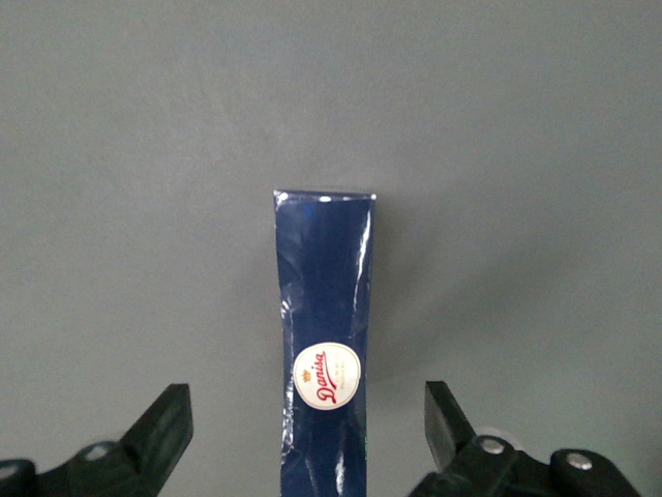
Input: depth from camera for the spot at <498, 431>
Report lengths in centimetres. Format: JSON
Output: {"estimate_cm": 27.2}
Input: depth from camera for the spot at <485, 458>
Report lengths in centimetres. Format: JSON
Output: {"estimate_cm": 9.8}
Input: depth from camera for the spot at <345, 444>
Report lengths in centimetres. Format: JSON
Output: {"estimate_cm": 15.9}
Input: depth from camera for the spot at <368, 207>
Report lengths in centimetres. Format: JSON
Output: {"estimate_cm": 15.5}
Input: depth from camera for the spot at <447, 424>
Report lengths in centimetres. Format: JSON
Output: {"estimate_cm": 11.6}
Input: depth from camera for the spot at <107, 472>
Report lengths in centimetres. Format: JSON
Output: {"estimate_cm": 9.5}
